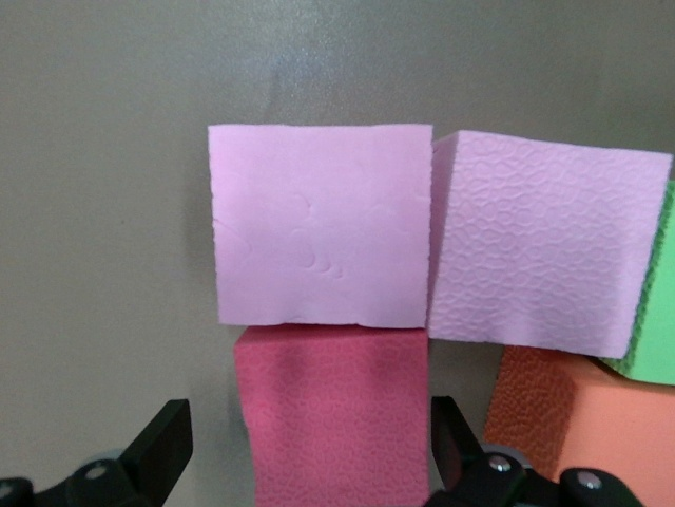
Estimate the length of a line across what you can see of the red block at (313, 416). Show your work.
Real size: about 5.8 cm
Edge pixels: (244, 416), (428, 416)
Apparent size = 428 - 244 = 184 px
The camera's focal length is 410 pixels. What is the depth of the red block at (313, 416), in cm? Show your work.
Distance = focal length * real size / apparent size = 410 * 5.8 / 184 = 12.9 cm
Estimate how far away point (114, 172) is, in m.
0.177
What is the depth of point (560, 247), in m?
0.114
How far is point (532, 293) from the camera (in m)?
0.117
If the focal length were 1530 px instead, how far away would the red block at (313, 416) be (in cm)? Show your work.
Distance = focal length * real size / apparent size = 1530 * 5.8 / 184 = 48.2 cm
